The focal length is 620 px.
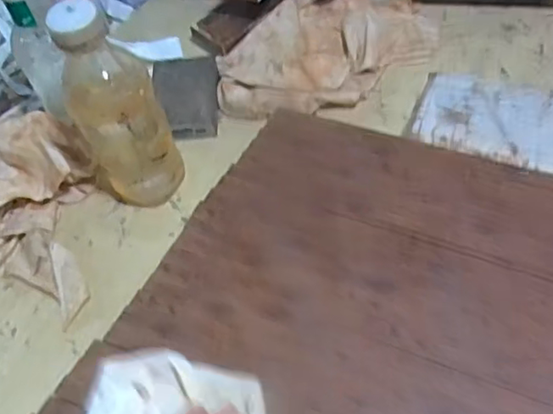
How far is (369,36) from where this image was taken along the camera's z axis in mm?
693

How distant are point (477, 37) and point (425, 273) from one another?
1.240ft

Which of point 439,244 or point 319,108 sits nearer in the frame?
point 439,244

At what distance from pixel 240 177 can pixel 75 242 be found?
0.18 metres

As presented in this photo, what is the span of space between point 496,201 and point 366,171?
0.361ft

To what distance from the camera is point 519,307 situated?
1.440ft

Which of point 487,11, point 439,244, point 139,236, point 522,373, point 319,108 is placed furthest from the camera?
point 487,11

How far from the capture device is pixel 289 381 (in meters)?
0.43

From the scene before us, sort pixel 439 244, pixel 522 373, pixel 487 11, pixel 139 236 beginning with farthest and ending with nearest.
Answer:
pixel 487 11
pixel 139 236
pixel 439 244
pixel 522 373

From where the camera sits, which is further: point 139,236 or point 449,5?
point 449,5

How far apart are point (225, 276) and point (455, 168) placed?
214mm

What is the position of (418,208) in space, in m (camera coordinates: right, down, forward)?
(0.116, 0.001, 0.504)

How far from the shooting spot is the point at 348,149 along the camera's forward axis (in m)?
0.55

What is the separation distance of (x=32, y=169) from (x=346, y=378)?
1.193 ft

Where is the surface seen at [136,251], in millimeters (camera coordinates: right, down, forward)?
(-131, 41, 592)

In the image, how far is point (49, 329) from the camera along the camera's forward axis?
549mm

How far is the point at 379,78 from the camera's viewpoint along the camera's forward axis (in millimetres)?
681

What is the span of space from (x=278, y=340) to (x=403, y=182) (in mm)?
174

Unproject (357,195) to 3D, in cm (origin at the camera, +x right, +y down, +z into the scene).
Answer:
(6.8, -1.0, 51.8)

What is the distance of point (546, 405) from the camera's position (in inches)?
15.63

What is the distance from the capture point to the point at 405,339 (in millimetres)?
433

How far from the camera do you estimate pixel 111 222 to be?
61.3 centimetres

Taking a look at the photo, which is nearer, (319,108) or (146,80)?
(146,80)
